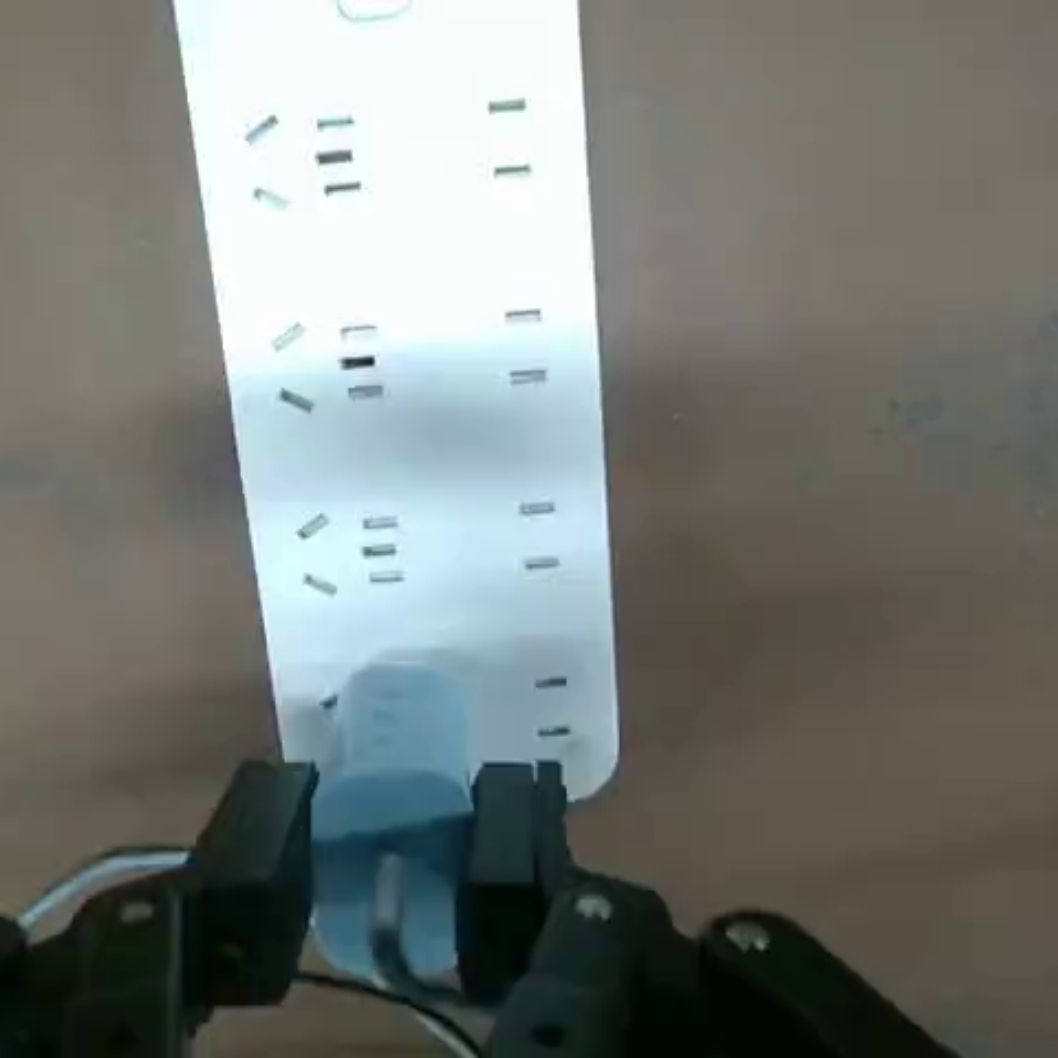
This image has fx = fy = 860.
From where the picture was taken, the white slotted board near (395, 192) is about 6.9in away.
